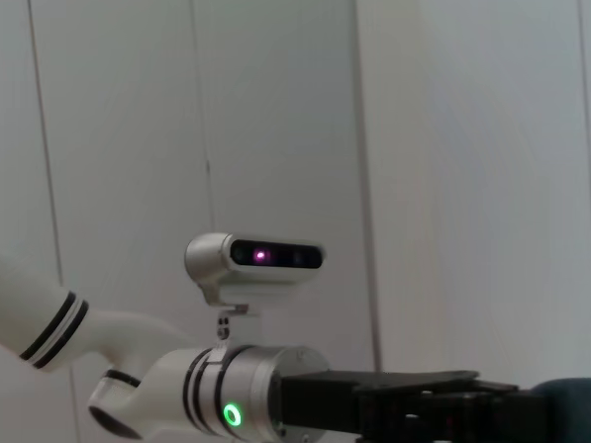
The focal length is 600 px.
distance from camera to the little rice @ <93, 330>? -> The camera can't see the little rice from here.
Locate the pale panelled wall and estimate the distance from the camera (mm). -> <447, 164>, 979mm
